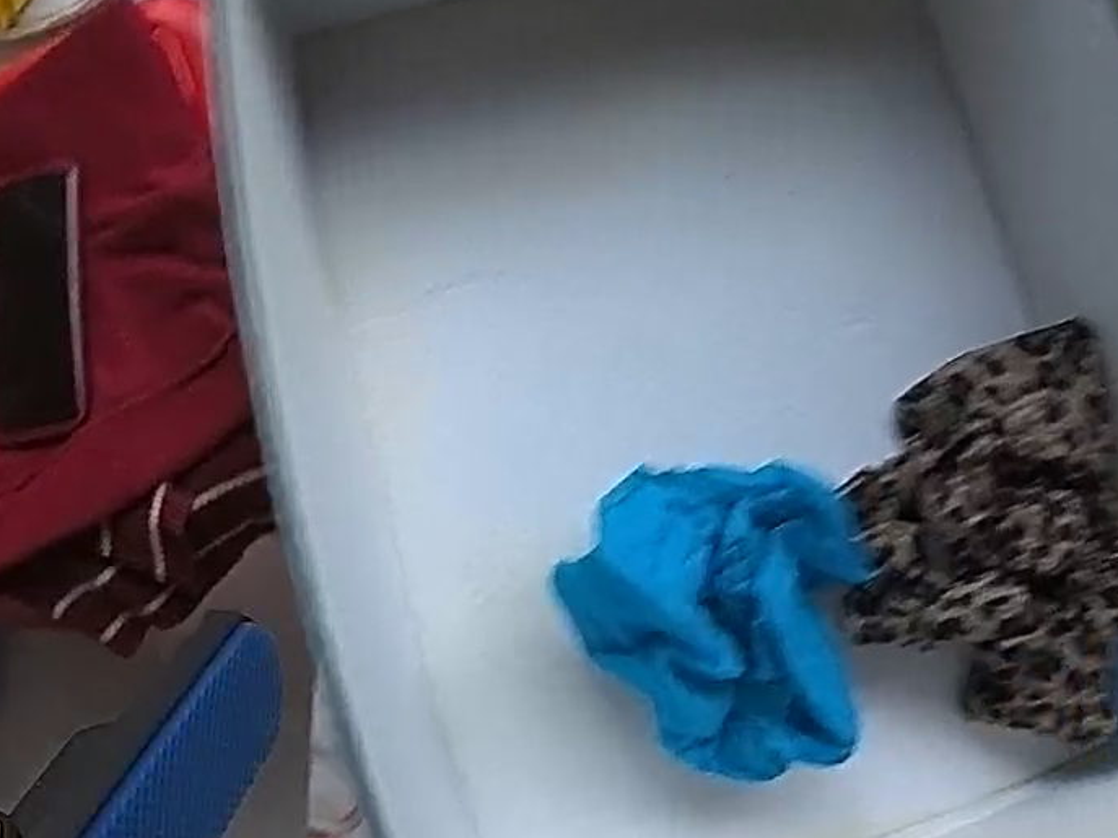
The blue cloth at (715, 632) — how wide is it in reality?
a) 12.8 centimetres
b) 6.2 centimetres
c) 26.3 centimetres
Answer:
b) 6.2 centimetres
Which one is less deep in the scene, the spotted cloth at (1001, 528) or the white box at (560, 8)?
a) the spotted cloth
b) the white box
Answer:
a) the spotted cloth
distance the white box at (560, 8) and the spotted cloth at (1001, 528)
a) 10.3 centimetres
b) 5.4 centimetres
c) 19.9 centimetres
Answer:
c) 19.9 centimetres
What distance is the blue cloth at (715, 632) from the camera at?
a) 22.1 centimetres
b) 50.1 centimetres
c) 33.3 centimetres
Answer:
a) 22.1 centimetres
